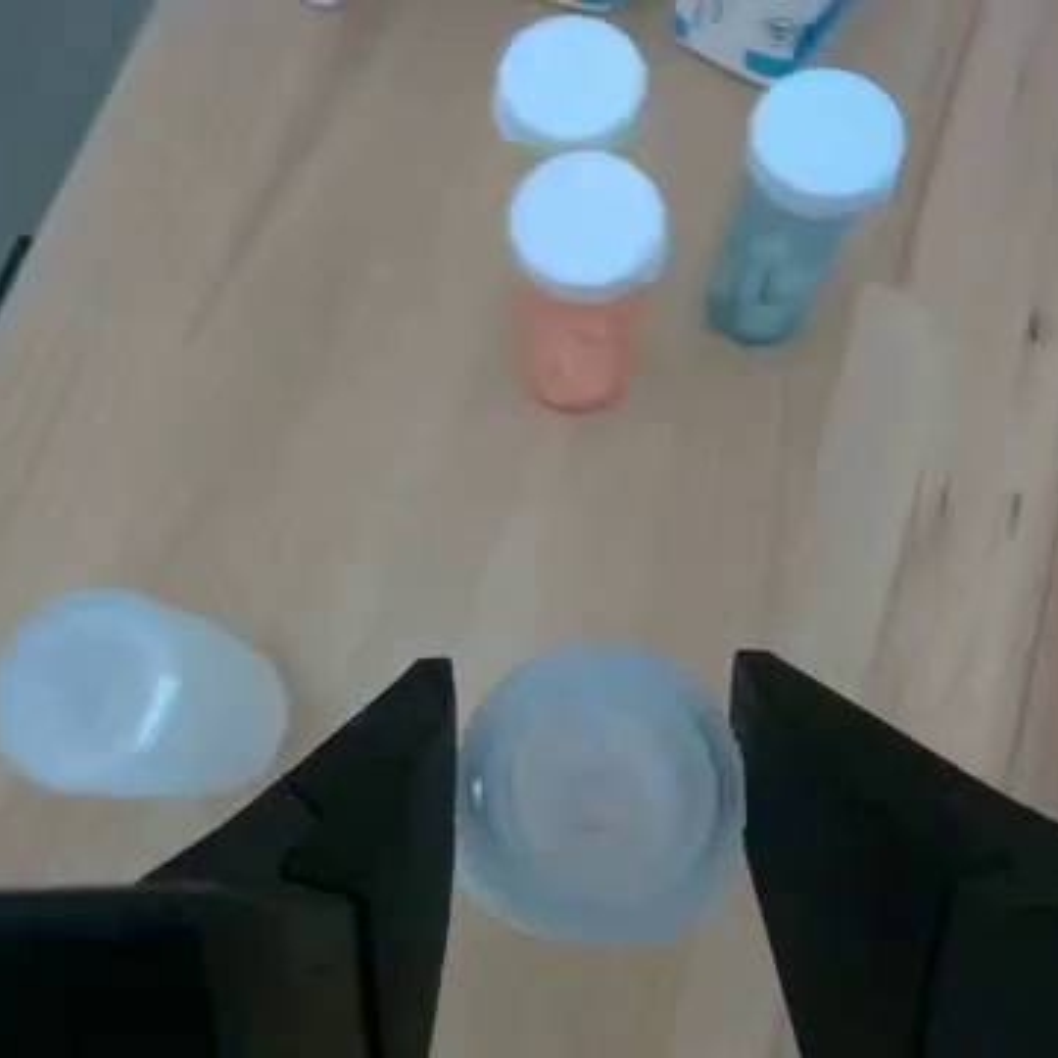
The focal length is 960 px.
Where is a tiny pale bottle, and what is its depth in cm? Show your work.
Pixel: (598, 789)
Edge pixels: (601, 648), (601, 944)
Span in pixels = 944 - 648 = 296 px
Actual span ≈ 3.3 cm
Depth = focal length * actual span / span in pixels = 960 * 3.3 / 296 = 10.7 cm
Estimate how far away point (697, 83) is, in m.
0.240
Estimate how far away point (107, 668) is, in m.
0.146
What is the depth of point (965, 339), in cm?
37.8
